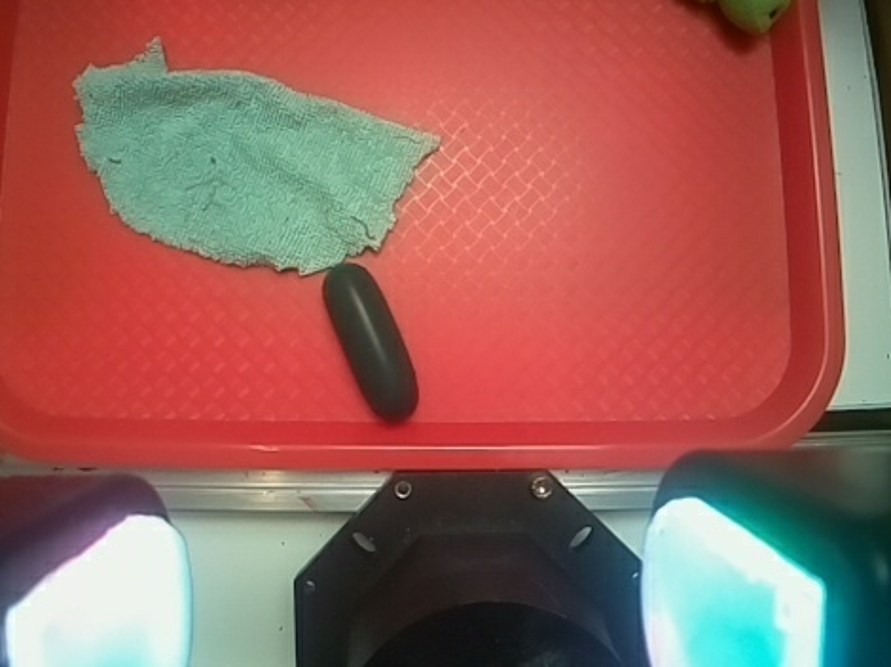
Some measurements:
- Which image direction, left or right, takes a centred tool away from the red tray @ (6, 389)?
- right
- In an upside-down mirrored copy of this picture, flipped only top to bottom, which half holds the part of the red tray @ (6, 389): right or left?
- left
